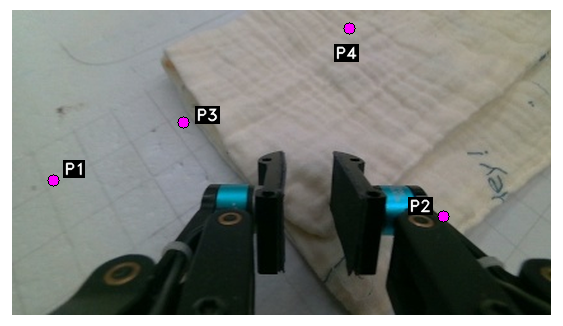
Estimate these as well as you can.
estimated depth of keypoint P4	0.177 metres
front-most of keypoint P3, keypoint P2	keypoint P2
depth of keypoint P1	0.122 metres
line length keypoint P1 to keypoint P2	0.171 metres
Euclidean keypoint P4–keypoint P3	0.121 metres
